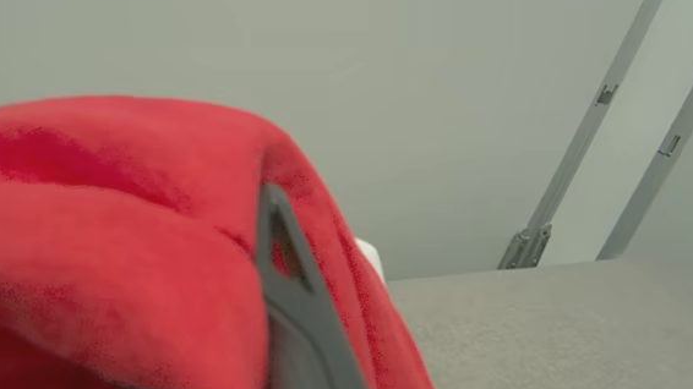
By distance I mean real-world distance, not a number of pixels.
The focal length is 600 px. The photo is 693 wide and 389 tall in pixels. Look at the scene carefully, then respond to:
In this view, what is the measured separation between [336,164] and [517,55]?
1.070ft

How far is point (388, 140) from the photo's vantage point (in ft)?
2.684

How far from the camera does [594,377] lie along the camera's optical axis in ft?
1.611

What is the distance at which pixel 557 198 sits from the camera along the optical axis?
1101mm

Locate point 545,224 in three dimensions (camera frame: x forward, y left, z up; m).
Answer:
(1.128, -0.344, -0.052)

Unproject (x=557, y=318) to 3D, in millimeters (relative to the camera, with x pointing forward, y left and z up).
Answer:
(578, -186, -111)

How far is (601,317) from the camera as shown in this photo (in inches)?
23.93

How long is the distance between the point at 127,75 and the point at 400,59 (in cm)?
34.9

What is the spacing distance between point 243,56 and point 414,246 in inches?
19.65

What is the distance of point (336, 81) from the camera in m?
0.704

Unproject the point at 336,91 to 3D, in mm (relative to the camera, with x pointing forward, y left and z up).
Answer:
(710, 14, 122)

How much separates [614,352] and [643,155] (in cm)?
50.9

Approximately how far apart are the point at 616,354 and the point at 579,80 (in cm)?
61.5

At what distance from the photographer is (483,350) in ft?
1.568

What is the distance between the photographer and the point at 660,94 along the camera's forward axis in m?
0.943

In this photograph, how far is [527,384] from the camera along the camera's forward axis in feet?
1.473

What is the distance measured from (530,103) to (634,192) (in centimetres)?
20.2

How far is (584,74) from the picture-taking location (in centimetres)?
103.9
